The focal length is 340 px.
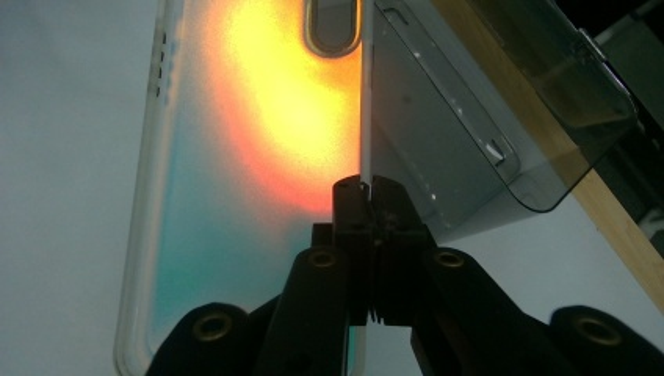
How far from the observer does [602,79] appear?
0.257m

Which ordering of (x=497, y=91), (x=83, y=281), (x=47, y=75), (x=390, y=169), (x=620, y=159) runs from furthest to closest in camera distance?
(x=620, y=159), (x=497, y=91), (x=390, y=169), (x=47, y=75), (x=83, y=281)

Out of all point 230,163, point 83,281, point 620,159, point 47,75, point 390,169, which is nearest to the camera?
point 230,163

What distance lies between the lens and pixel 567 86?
0.277m

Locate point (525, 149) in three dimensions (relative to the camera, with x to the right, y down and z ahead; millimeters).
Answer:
(194, -38, 339)

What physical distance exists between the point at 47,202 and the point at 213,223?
14.6 centimetres

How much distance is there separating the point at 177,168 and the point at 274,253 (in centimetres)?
3.7

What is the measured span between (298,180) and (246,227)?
20 millimetres

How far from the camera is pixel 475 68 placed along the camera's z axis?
0.359 metres

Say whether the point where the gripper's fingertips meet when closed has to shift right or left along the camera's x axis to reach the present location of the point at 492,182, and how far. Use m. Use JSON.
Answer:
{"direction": "right", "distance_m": 0.074}

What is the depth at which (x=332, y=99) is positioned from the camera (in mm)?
102

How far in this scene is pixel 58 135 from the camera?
0.193 m

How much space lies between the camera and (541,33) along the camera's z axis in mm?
275

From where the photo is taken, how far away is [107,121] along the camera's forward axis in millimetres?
206

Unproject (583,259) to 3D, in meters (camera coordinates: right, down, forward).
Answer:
(0.234, 0.067, 0.314)

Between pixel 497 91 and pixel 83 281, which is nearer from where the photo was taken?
pixel 83 281

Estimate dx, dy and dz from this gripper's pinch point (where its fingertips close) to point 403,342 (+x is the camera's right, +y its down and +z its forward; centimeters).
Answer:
(3.8, 9.5, 11.1)

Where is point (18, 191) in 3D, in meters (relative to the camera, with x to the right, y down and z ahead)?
(-0.164, 0.002, 0.177)

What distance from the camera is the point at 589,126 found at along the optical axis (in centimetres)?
27.9

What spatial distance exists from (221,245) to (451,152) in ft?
0.450

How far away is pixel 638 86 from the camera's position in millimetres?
1323

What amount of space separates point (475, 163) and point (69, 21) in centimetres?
26.7

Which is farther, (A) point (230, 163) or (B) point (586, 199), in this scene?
(B) point (586, 199)

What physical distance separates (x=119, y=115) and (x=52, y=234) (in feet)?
0.258

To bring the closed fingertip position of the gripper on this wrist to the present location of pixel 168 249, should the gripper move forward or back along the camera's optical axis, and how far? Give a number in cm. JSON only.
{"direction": "back", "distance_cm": 1.9}

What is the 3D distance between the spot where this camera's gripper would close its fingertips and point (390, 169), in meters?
0.166

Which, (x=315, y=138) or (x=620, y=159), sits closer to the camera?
(x=315, y=138)
